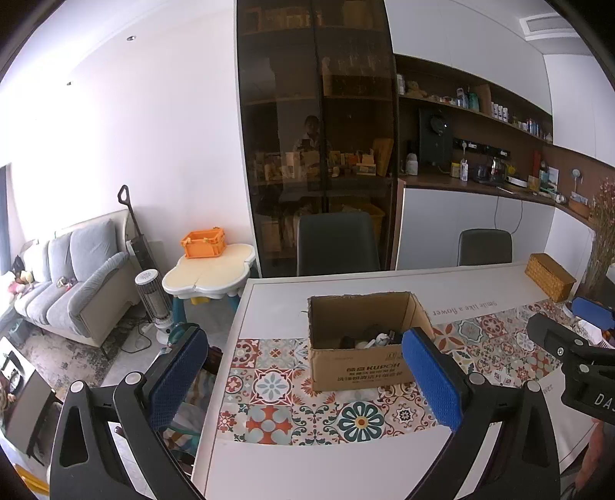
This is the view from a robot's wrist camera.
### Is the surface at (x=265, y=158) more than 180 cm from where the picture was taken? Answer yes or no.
No

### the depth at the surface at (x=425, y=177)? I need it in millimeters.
1257

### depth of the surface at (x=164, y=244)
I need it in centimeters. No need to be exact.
179

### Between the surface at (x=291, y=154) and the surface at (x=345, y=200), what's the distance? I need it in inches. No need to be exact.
17

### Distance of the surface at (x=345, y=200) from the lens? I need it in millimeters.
1431

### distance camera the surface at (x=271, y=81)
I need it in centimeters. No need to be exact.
97

